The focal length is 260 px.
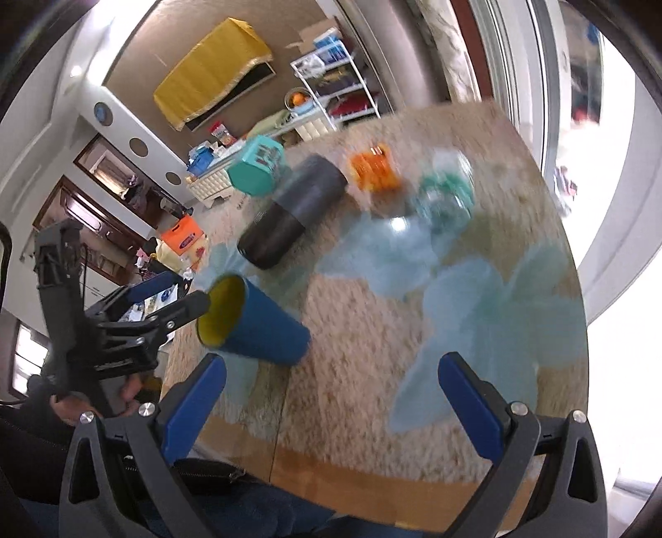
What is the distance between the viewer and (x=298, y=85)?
1.46m

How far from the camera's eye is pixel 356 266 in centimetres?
31.4

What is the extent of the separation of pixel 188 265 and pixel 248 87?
147.0cm

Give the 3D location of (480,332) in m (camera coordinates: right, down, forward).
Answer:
(0.139, 0.048, 0.210)

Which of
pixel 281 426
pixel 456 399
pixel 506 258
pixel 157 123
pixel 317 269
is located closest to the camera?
pixel 456 399

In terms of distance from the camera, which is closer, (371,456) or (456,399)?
(456,399)

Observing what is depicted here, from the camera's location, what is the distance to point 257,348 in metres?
0.22

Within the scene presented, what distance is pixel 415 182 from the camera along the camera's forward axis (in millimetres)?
330

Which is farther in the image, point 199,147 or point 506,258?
point 199,147

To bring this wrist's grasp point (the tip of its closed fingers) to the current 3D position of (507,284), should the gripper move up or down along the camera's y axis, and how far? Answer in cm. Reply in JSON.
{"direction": "up", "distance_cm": 3.3}

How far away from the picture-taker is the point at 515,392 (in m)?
0.17

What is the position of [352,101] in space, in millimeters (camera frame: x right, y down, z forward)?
(121, -1198, 1378)

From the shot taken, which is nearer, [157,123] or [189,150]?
[157,123]

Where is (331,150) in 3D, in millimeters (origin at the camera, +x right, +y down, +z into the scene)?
(-6, -270, 473)

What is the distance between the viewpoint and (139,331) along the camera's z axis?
0.13 meters

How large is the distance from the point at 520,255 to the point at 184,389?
300 millimetres

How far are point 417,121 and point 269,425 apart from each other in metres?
0.55

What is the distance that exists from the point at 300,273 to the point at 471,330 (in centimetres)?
23.3

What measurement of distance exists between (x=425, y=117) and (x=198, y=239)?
1.01 meters

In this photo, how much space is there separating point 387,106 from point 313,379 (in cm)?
163.9

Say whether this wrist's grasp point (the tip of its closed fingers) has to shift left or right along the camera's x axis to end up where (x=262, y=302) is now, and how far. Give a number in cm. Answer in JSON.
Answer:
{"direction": "left", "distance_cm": 6.5}

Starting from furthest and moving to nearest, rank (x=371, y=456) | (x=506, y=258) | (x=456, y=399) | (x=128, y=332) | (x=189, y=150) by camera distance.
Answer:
(x=189, y=150) > (x=506, y=258) > (x=371, y=456) > (x=128, y=332) > (x=456, y=399)

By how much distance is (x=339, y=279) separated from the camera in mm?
317

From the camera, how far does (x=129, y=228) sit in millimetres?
2982

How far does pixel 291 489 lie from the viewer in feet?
0.70

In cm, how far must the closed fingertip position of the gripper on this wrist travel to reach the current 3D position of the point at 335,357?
14.9

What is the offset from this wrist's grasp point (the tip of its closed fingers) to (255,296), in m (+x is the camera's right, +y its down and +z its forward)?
(-0.070, -0.024, 0.087)
